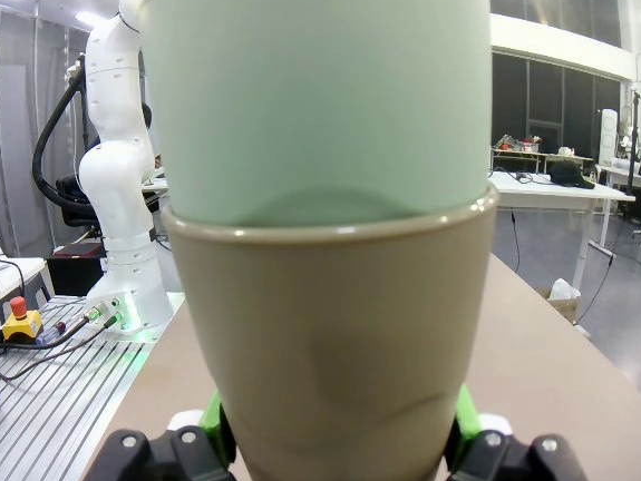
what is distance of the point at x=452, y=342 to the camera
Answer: Approx. 0.074 m.
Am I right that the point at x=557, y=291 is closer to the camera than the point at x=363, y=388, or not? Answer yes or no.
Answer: No.
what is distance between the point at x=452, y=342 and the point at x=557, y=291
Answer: Approx. 2.550 m.
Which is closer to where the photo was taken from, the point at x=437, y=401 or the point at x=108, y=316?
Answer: The point at x=437, y=401.
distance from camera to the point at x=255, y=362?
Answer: Approx. 0.071 m.
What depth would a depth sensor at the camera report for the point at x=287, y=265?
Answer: Approx. 0.060 m.
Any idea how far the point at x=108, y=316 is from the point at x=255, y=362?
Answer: Approx. 0.813 m.
